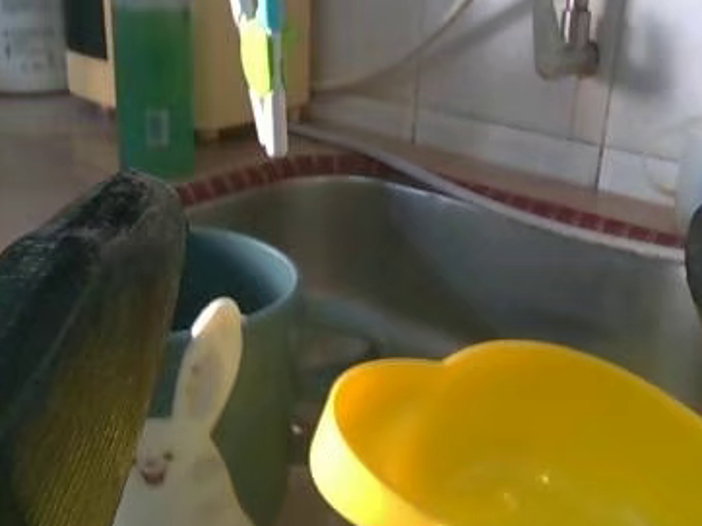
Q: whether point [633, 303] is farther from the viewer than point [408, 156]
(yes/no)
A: No
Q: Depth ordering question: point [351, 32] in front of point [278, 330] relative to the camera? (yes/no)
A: No
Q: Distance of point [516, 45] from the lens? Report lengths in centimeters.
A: Roughly 65 cm
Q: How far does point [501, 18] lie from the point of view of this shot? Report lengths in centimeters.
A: Roughly 65 cm
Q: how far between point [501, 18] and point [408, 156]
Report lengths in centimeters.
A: Roughly 15 cm
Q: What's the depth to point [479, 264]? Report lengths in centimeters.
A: Roughly 63 cm
